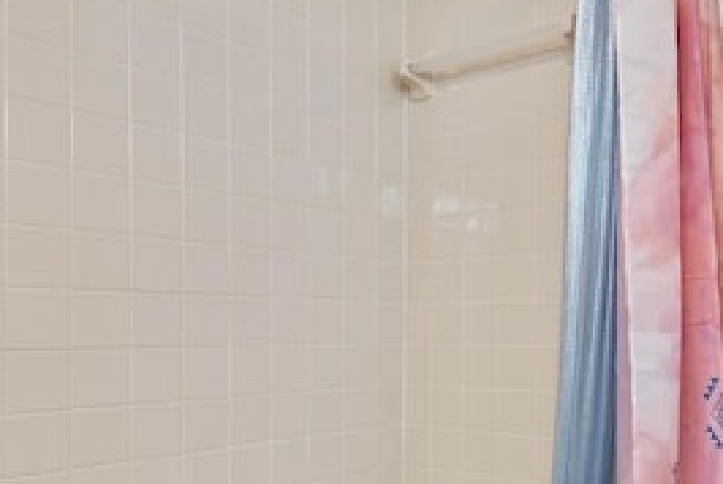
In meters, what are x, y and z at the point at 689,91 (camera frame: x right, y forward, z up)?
(0.60, 1.33, 0.27)

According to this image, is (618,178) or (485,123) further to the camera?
(485,123)

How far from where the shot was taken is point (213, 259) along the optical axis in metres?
1.66

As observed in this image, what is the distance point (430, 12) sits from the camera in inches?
82.0

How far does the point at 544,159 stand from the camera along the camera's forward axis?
1.79 m

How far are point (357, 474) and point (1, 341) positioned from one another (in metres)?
0.88

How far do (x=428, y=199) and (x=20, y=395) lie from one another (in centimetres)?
106

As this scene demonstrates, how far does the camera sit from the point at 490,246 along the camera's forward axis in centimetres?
188

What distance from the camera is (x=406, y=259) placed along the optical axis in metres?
2.06

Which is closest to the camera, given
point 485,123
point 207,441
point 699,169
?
point 699,169

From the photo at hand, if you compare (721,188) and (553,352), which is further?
(553,352)

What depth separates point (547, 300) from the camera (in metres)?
1.75

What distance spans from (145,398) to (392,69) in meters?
1.07

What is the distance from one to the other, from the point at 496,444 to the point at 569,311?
595mm

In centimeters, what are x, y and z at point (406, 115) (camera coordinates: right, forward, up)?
(14, 210, 33)

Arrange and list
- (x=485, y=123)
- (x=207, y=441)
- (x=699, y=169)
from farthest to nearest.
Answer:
1. (x=485, y=123)
2. (x=207, y=441)
3. (x=699, y=169)

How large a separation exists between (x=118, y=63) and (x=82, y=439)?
71cm

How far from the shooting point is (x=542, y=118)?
181cm

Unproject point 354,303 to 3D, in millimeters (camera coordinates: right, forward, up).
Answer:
(-5, 1932, -160)

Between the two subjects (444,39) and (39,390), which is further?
(444,39)

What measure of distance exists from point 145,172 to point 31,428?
1.69 ft

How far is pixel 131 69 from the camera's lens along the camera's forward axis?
1590 millimetres

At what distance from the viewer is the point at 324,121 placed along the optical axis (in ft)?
6.24
